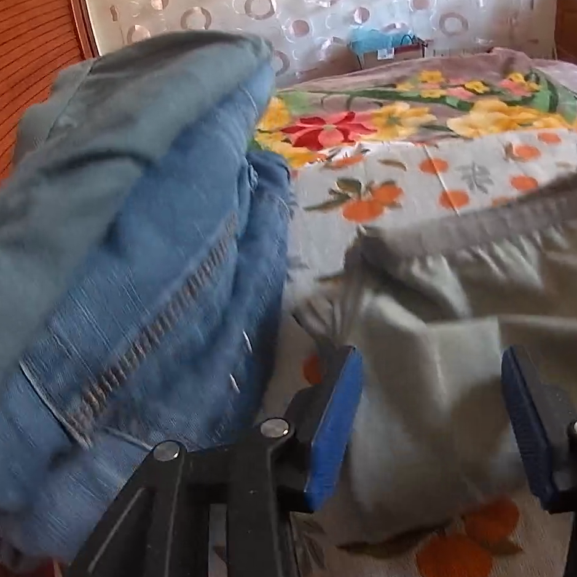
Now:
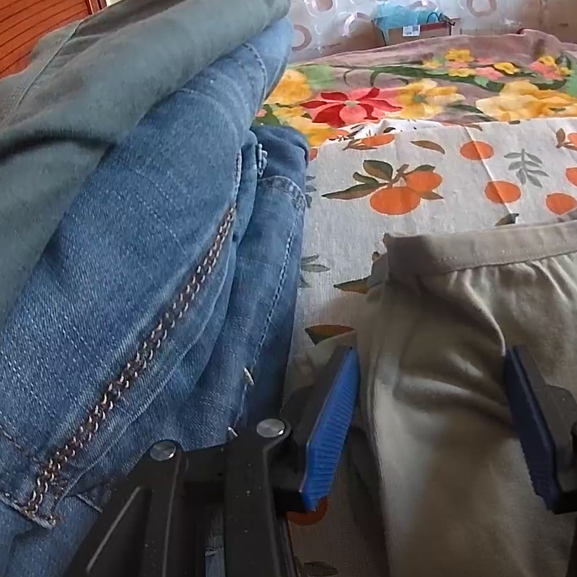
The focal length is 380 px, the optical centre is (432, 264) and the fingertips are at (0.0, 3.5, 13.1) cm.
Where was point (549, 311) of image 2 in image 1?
[490, 288]
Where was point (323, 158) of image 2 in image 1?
[303, 178]
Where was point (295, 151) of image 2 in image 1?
[279, 171]
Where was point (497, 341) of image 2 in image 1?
[452, 316]
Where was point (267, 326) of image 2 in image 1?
[262, 304]
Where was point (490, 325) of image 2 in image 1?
[443, 303]
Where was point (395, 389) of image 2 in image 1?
[369, 362]
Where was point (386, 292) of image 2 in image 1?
[353, 278]
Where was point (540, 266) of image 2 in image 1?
[479, 251]
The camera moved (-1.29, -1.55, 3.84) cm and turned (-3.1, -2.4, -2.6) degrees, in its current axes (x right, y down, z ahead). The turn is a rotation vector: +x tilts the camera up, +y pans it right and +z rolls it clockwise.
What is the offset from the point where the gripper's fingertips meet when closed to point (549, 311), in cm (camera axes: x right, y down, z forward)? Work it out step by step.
Same point in image 1: (490, 288)
Lens distortion: too large to triangulate
Depth by eye: about 13.5 cm
Right of the camera = (x - centre x) * depth / focal length = (549 - 432) * 13.5 / 380 = 4.2 cm
Down from the camera = (y - centre y) * depth / focal length = (311 - 264) * 13.5 / 380 = 1.7 cm
From the fingertips = (right, down, depth) - fingertips = (4.2, 1.7, 13.5) - (0.0, 3.5, 13.1) = (4.2, -1.8, 0.4) cm
Between the fingers? maybe
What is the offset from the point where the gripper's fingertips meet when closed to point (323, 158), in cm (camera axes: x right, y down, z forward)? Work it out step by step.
Same point in image 1: (303, 178)
Lens distortion: small
Without the rotation = (303, 178) rotated by (3.1, 2.4, 2.6) degrees = (323, 152)
Parallax in y = 152 - 158 = -6 px, too small to triangulate
Depth by eye: about 23.7 cm
Right of the camera: about -7.2 cm
Down from the camera: about -7.0 cm
From the fingertips = (right, down, depth) - fingertips = (-7.2, -7.0, 23.7) - (0.0, 3.5, 13.1) = (-7.2, -10.5, 10.6) cm
Between the fingers? no
